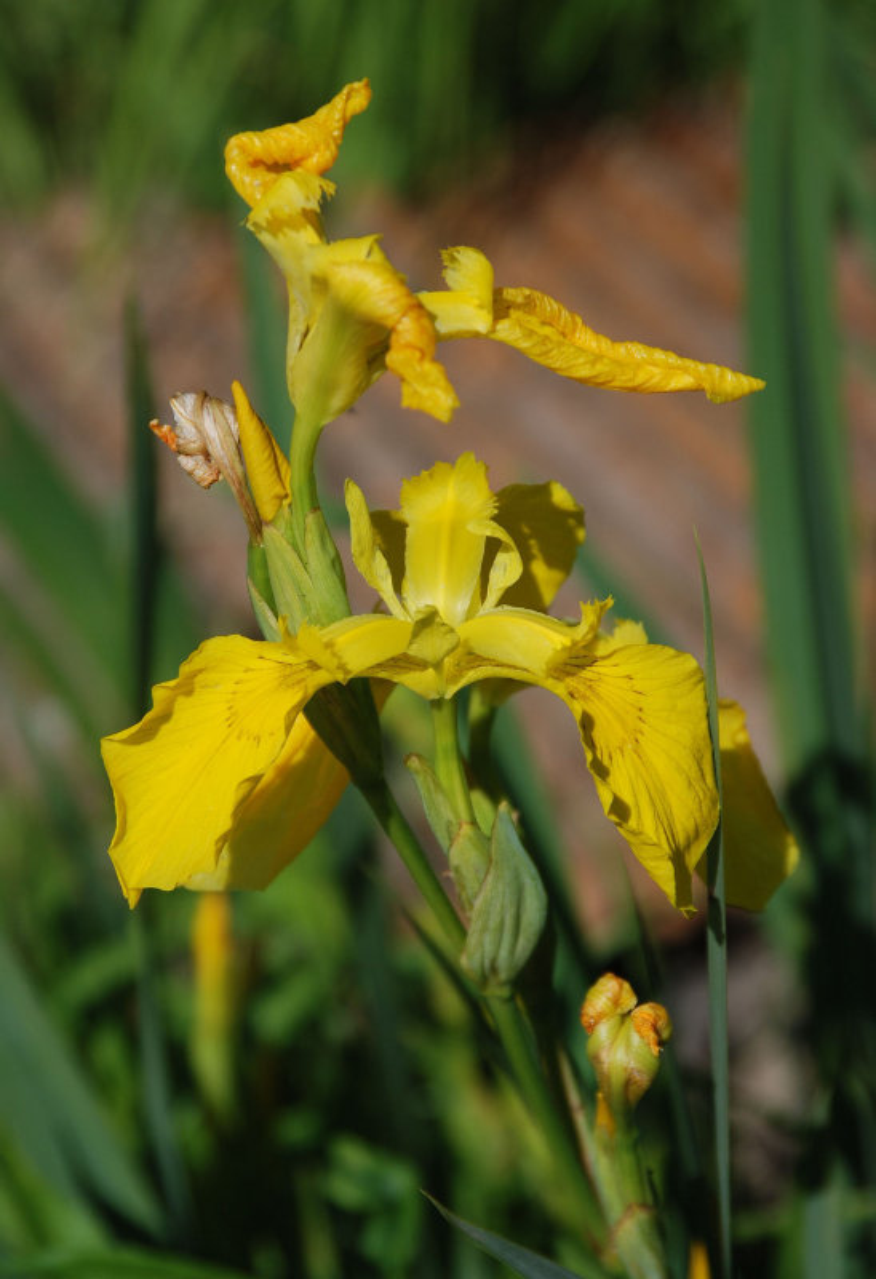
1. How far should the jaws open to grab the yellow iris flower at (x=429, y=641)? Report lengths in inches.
About 3 inches.
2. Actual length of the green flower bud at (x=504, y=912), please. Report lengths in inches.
About 1 inch.
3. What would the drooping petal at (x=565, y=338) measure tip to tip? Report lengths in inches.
About 2 inches.
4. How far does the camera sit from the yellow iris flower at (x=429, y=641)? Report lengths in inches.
About 10 inches.
